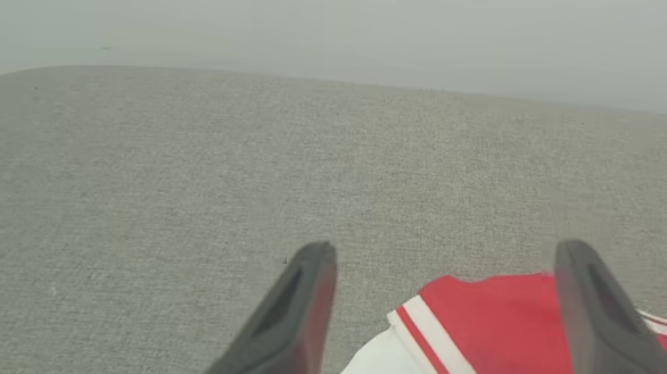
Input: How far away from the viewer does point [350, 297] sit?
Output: 27.6 cm
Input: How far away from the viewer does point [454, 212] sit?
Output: 32.3 cm
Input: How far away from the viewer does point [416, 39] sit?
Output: 61.2 cm
